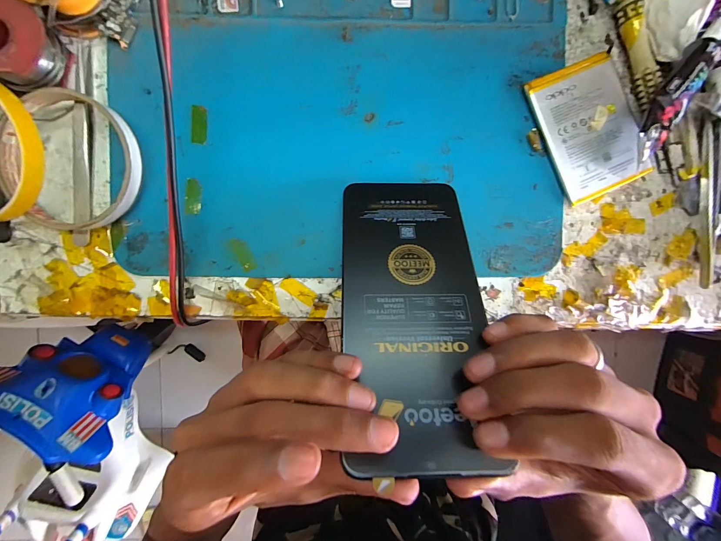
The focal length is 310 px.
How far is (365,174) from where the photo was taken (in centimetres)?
20.9

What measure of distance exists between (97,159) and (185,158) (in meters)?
0.06

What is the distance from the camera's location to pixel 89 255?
0.678ft

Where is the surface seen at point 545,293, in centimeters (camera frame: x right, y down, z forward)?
(12.8, 1.6, 21.7)

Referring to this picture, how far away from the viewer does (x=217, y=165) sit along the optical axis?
20.6cm

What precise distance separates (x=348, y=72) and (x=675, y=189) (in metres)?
0.24

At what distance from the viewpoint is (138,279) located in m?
0.21

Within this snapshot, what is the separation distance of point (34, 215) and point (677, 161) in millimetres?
415

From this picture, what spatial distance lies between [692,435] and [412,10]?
1.45 metres

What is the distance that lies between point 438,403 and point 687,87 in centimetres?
24.7

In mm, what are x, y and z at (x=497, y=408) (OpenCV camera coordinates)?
(52, 52, 118)

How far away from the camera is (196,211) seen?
20.5 centimetres

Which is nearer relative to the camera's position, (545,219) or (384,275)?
(384,275)

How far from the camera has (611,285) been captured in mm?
215

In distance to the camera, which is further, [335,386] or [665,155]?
[665,155]

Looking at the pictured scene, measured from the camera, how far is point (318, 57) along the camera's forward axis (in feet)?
0.67

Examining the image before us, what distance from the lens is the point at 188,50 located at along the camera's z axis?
0.658 feet

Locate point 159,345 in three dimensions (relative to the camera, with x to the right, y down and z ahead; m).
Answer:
(-0.674, 0.254, 1.051)

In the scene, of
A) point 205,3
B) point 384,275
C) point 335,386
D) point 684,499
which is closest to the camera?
point 335,386

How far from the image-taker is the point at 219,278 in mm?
210

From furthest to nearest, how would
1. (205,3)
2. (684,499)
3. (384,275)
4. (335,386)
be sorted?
(684,499)
(205,3)
(384,275)
(335,386)

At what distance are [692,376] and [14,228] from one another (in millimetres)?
1534

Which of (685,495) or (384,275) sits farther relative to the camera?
(685,495)
